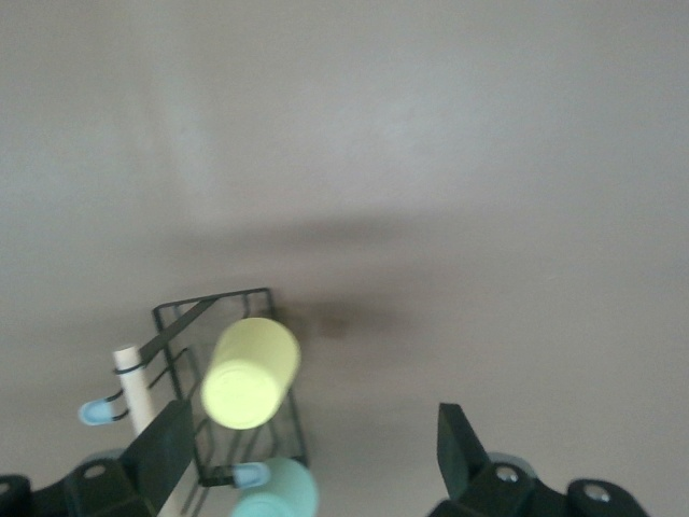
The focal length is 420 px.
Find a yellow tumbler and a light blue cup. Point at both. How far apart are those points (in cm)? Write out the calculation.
Yellow tumbler: at (254, 363), depth ≈ 30.5 cm
Light blue cup: at (291, 492), depth ≈ 38.0 cm
Offset in the image plane ≈ 13.9 cm
Depth offset = 38.0 - 30.5 = 7.5 cm
Straight-line distance = sqrt(offset in the image plane^2 + depth offset^2) = sqrt(13.9^2 + 7.5^2) = 15.8 cm
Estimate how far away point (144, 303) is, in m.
0.464
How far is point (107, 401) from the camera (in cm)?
32.4
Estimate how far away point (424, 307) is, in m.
0.453
